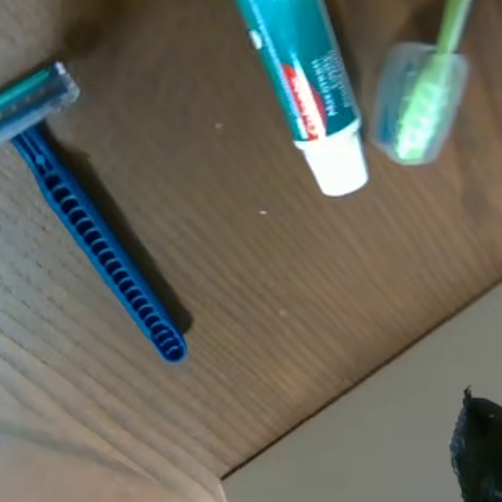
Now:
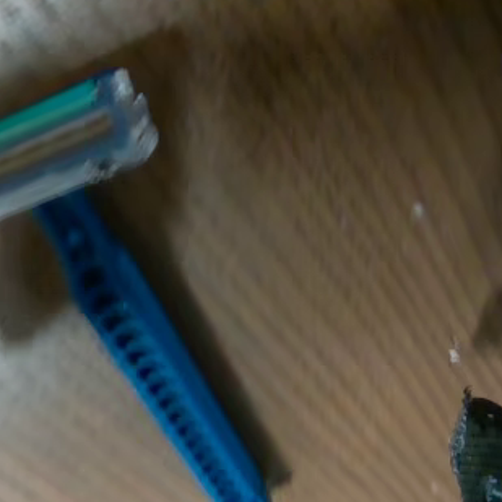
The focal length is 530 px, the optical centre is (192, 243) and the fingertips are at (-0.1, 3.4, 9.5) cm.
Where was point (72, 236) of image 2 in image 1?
[37, 157]
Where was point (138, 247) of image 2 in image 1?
[72, 164]
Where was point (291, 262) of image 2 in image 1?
[159, 166]
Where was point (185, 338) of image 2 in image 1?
[109, 224]
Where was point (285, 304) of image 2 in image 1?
[161, 193]
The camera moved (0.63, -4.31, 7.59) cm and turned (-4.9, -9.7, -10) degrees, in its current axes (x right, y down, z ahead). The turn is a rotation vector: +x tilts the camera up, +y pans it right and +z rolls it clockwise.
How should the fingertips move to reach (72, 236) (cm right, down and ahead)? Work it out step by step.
Same point in image 1: (37, 157)
Lens distortion: small
Corrected for the turn = (37, 157) rotated by (4.9, 9.7, 10) degrees = (149, 96)
Disparity in y = 96 - 236 = -140 px
Pixels from centre = 96 - 243 = -147 px
Depth = (focal length * move down - pixels from centre * move ahead) / disparity = (530 * (-4.31) - (-147) * 7.59) / (-140) = (-2284.3 - (-1115.73)) / (-140) = -1168.57 / (-140) = 8.3 cm
Right of the camera = (x - centre x) * depth / focal length = (72 - 192) * 8.3 / 530 = -1.9 cm
Down from the camera = (y - centre y) * depth / focal length = (236 - 243) * 8.3 / 530 = -0.1 cm
From the fingertips = (right, down, depth) - fingertips = (-1.9, -0.1, 8.3) - (-0.1, 3.4, 9.5) = (-1.8, -3.5, -1.2) cm
Between the fingers? no
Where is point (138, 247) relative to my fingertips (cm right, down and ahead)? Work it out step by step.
Same point in image 1: (72, 164)
Lens distortion: small
Corrected for the turn = (72, 164) rotated by (4.9, 9.7, 10) degrees = (181, 107)
Disparity in y = 107 - 247 = -140 px
Pixels from centre = 107 - 243 = -136 px
Depth = (focal length * move down - pixels from centre * move ahead) / disparity = (530 * (-4.31) - (-136) * 7.59) / (-140) = (-2284.3 - (-1032.24)) / (-140) = -1252.06 / (-140) = 8.9 cm
Right of the camera = (x - centre x) * depth / focal length = (138 - 192) * 8.9 / 530 = -0.9 cm
Down from the camera = (y - centre y) * depth / focal length = (247 - 243) * 8.9 / 530 = 0.1 cm
From the fingertips = (right, down, depth) - fingertips = (-0.9, 0.1, 8.9) - (-0.1, 3.4, 9.5) = (-0.8, -3.3, -0.6) cm
Between the fingers? no
